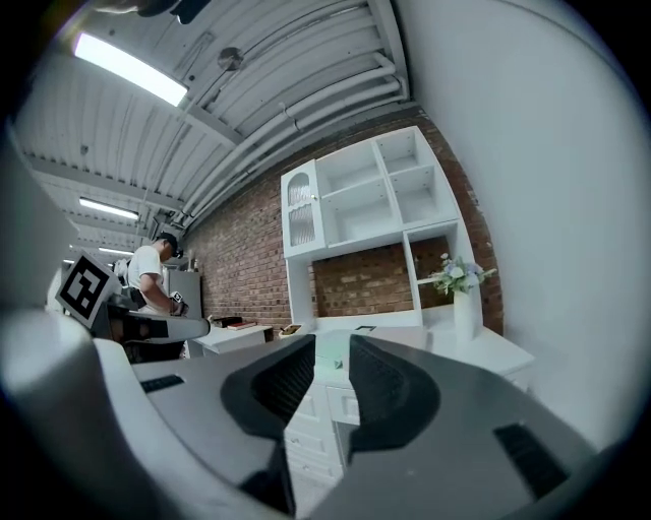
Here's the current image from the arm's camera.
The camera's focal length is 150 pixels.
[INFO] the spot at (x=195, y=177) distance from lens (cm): 181
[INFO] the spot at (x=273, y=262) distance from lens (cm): 142
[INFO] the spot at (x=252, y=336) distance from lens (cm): 115
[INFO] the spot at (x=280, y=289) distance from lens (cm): 134
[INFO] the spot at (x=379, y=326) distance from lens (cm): 88
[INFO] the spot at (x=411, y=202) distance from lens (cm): 89
